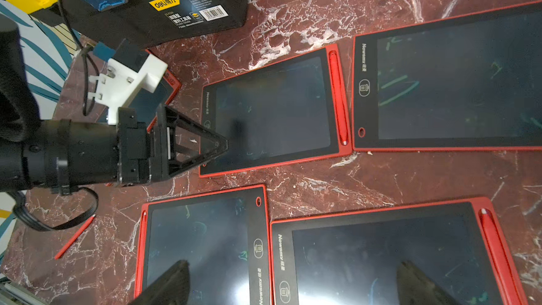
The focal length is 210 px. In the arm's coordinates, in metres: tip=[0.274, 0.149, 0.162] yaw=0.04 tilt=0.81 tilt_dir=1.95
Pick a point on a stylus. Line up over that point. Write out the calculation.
Stylus: pixel (334, 68)
Going straight down, the gripper lands at: (336, 241)
Error right in the picture: about 0.009 m
Error up in the picture: about 0.198 m
Picture right, in the arm's axes = (cos(yaw), sin(yaw)) = (cos(0.04), sin(0.04)) = (0.999, 0.040)
Picture up, in the arm's axes = (-sin(yaw), cos(yaw)) = (-0.040, 0.999)
Move = error right * picture right + error up * picture up = 0.009 * (0.999, 0.040) + 0.198 * (-0.040, 0.999) = (0.001, 0.198) m
New position = tip + move = (0.274, 0.149) + (0.001, 0.198) = (0.275, 0.347) m
Length of the move = sqrt(0.001^2 + 0.198^2) = 0.198 m
Lined up before moving (within 0.02 m)? 0.198 >= 0.02, so no
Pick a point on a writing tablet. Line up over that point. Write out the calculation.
Writing tablet: pixel (480, 80)
Going straight down, the gripper lands at: (336, 241)
Error right in the picture: about 0.155 m
Error up in the picture: about 0.150 m
Picture right, in the arm's axes = (cos(yaw), sin(yaw)) = (cos(0.04), sin(0.04)) = (0.999, 0.040)
Picture up, in the arm's axes = (-sin(yaw), cos(yaw)) = (-0.040, 0.999)
Move = error right * picture right + error up * picture up = 0.155 * (0.999, 0.040) + 0.150 * (-0.040, 0.999) = (0.149, 0.156) m
New position = tip + move = (0.274, 0.149) + (0.149, 0.156) = (0.423, 0.305) m
Length of the move = sqrt(0.149^2 + 0.156^2) = 0.216 m
Lined up before moving (within 0.02 m)? 0.216 >= 0.02, so no
